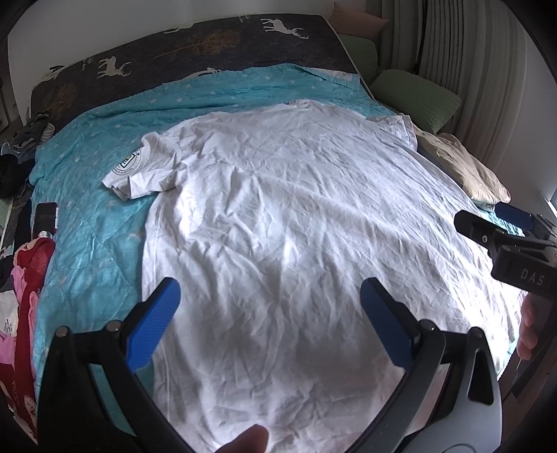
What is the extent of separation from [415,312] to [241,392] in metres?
0.148

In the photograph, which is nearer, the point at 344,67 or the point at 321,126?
the point at 321,126

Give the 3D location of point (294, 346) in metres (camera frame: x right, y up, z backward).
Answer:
(0.017, -0.089, -0.133)

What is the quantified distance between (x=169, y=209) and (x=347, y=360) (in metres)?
0.225

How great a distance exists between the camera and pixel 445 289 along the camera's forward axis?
0.145 m

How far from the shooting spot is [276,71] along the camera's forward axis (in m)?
0.765

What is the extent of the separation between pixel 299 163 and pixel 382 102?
1085 mm

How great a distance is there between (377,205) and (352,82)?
36.33 inches

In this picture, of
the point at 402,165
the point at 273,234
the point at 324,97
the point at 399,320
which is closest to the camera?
the point at 399,320

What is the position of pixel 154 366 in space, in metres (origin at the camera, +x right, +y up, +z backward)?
(-0.088, -0.110, -0.117)

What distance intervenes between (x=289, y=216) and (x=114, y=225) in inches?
8.92

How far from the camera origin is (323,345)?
131 mm

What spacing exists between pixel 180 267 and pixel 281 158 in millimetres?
203

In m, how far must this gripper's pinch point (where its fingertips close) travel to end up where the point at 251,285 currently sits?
0.043

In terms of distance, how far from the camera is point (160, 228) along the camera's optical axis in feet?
0.681

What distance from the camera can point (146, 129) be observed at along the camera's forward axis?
61.7 centimetres

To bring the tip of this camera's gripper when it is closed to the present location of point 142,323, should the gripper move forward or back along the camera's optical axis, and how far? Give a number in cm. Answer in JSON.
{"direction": "back", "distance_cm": 6.5}

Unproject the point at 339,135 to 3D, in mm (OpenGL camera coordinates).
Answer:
(127, 157, -360)

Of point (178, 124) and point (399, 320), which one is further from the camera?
point (178, 124)

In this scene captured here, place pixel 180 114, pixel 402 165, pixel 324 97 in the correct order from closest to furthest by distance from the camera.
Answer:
pixel 402 165 < pixel 180 114 < pixel 324 97

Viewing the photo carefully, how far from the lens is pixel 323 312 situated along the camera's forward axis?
14.9 centimetres

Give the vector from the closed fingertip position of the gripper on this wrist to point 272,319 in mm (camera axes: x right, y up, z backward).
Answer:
(1, -38, -17)

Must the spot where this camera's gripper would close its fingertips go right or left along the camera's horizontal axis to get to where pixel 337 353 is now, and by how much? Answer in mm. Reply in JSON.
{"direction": "right", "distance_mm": 48}

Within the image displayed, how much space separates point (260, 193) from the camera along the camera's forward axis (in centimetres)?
23.9

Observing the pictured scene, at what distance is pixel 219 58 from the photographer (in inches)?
30.12

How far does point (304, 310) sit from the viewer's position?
0.499ft

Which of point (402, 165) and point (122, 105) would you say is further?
point (122, 105)
